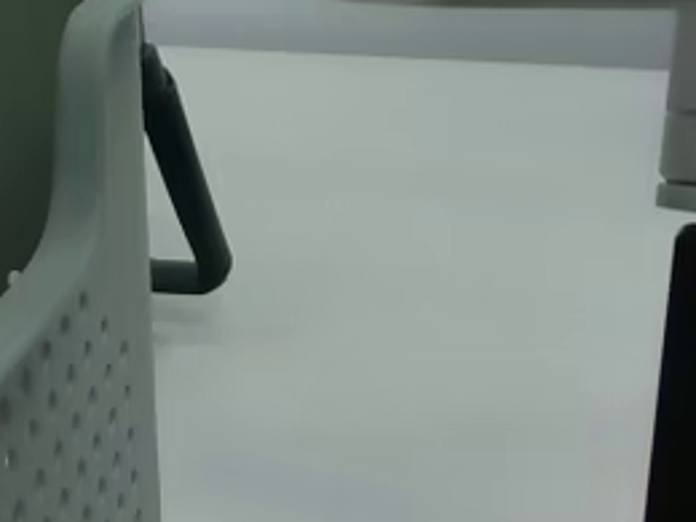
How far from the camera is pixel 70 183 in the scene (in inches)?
11.02

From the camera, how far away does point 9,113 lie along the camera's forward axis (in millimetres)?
367

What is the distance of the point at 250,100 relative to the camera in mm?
832

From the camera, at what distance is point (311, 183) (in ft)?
2.38

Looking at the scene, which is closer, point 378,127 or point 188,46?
point 378,127

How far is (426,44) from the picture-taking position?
36.26 inches

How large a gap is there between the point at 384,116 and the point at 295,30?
0.15 m

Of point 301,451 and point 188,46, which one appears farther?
point 188,46

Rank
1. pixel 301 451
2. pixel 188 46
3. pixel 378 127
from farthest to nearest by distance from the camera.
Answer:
1. pixel 188 46
2. pixel 378 127
3. pixel 301 451

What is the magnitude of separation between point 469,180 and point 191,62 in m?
0.23

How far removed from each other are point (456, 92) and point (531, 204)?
0.15 metres

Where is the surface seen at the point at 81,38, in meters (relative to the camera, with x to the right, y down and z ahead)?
(-0.046, -0.038, 0.278)

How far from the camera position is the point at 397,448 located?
51.8 cm

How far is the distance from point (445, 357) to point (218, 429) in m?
0.09

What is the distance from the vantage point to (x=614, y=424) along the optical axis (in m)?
0.53

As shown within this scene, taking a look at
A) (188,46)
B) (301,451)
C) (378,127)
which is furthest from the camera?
(188,46)

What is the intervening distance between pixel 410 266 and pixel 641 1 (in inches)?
16.61

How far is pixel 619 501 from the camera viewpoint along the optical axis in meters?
0.49

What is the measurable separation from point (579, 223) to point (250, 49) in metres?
0.32

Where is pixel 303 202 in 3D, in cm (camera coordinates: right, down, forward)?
(-1.9, -2.6, 70.6)

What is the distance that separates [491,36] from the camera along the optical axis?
0.91 meters

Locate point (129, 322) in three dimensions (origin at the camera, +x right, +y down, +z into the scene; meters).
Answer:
(-0.045, 0.013, 0.332)
